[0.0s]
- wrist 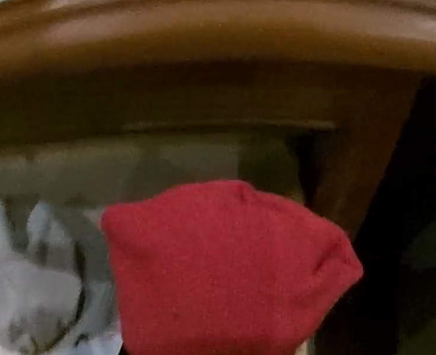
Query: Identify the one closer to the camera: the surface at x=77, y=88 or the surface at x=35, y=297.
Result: The surface at x=77, y=88.
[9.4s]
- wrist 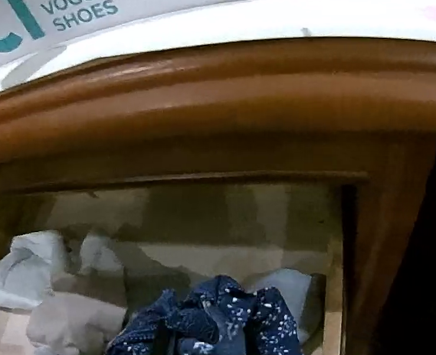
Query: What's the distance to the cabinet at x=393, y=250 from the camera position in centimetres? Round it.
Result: 19 centimeters.
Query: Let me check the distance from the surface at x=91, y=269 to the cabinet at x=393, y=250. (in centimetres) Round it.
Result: 23 centimeters.
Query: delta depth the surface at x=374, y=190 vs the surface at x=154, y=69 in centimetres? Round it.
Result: 6 centimeters.
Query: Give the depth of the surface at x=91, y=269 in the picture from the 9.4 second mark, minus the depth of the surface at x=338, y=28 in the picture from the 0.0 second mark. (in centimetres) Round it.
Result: 20 centimeters.
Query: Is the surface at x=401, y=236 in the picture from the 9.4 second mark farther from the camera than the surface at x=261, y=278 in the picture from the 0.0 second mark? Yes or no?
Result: Yes.
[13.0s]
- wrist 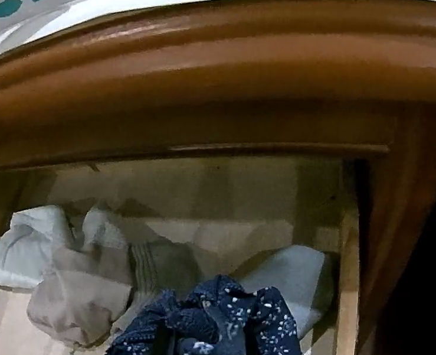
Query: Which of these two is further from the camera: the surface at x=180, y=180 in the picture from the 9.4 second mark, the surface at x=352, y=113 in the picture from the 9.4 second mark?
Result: The surface at x=180, y=180 in the picture from the 9.4 second mark.
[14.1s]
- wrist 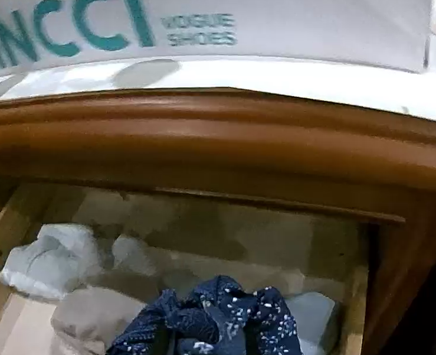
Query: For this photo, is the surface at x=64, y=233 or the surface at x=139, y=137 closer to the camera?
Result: The surface at x=139, y=137.
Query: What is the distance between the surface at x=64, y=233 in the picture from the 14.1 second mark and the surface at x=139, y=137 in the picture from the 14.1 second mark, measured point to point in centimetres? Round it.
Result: 25 centimeters.
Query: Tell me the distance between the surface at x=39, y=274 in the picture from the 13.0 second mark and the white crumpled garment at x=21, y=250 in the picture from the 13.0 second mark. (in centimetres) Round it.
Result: 3 centimeters.
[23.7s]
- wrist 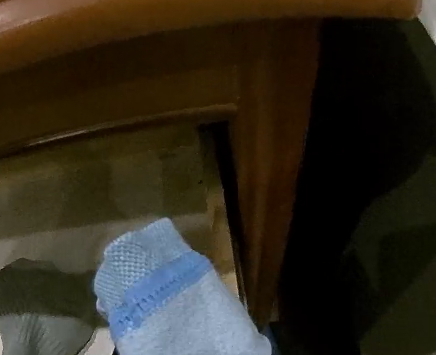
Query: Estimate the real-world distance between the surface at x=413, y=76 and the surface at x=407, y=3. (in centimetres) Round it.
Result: 17 centimeters.
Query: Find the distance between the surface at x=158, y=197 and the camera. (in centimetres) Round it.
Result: 28 centimeters.
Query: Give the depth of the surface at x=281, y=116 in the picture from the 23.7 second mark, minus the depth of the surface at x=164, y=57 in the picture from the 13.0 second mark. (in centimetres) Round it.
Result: 5 centimeters.
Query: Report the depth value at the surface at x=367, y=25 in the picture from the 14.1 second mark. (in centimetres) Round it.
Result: 13 centimeters.
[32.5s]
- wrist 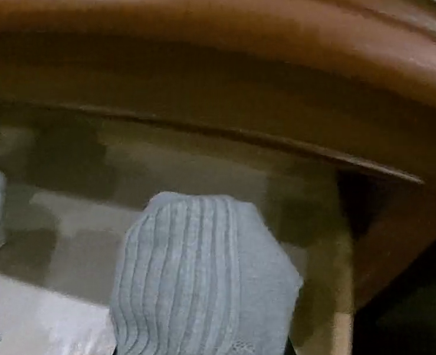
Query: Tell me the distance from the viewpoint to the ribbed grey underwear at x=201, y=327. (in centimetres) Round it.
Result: 8 centimeters.
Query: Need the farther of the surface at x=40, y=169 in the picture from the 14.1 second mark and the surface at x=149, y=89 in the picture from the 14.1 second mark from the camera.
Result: The surface at x=40, y=169 in the picture from the 14.1 second mark.
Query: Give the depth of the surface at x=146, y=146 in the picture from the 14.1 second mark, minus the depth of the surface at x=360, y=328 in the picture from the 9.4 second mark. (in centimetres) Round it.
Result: -14 centimeters.
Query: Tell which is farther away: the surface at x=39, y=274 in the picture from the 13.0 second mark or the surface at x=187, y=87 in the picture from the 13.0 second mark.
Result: The surface at x=39, y=274 in the picture from the 13.0 second mark.
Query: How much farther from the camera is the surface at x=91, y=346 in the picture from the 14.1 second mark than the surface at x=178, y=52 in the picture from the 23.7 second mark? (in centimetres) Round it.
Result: 13 centimeters.
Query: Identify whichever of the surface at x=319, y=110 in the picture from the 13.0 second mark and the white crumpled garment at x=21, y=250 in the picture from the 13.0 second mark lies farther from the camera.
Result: The white crumpled garment at x=21, y=250 in the picture from the 13.0 second mark.
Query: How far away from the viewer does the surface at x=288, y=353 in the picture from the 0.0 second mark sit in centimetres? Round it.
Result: 8 centimeters.
